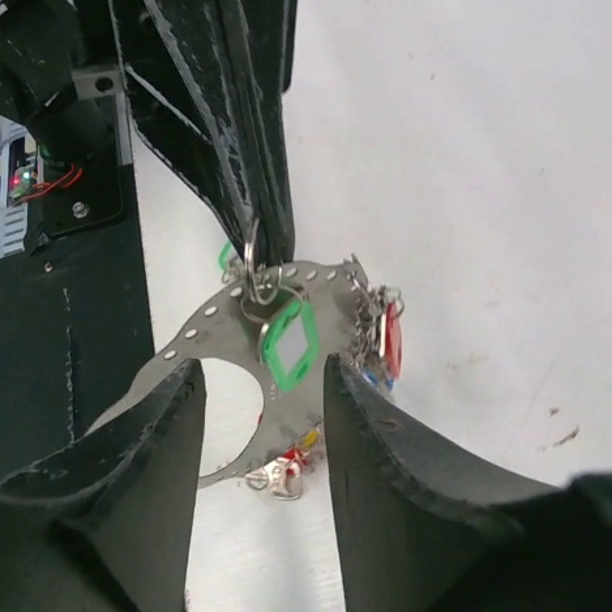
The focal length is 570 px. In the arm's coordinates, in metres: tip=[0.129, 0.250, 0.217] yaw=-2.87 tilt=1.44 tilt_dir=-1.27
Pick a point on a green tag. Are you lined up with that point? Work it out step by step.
Green tag: pixel (292, 347)
Where the gripper would land, going straight down: (288, 429)
Offset right in the picture ≈ 0.005 m
Offset up in the picture ≈ 0.018 m
Picture right, in the arm's axes = (cos(yaw), sin(yaw)) = (cos(-2.87), sin(-2.87)) = (-0.963, -0.268)
Picture up, in the arm's axes = (-sin(yaw), cos(yaw)) = (0.268, -0.963)
Move = offset right × picture right + offset up × picture up = 0.005 × (-0.963, -0.268) + 0.018 × (0.268, -0.963) = (0.000, -0.019) m
Goal = tip + move = (0.129, 0.250) + (0.000, -0.019) = (0.129, 0.231) m
Distance to move = √(0.000² + (-0.019)²) = 0.019 m
Lined up (within 0.02 m)? 0.019 < 0.02, so yes
